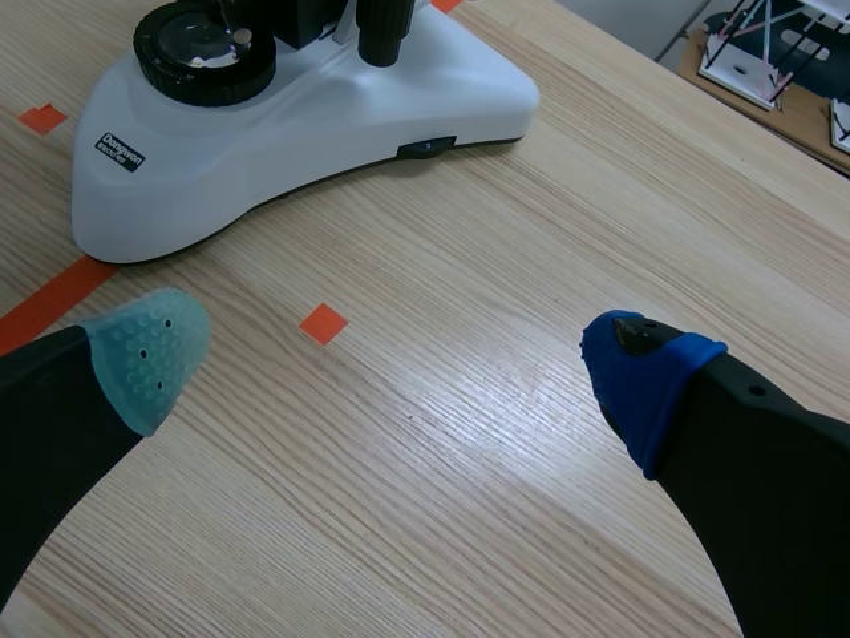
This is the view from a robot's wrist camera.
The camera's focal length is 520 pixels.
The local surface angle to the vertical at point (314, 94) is 46 deg.
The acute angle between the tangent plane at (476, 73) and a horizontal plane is 16 deg.
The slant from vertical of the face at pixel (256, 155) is 7 deg.
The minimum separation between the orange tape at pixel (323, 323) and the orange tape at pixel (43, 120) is 194 mm.
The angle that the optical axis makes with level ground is 62 deg.
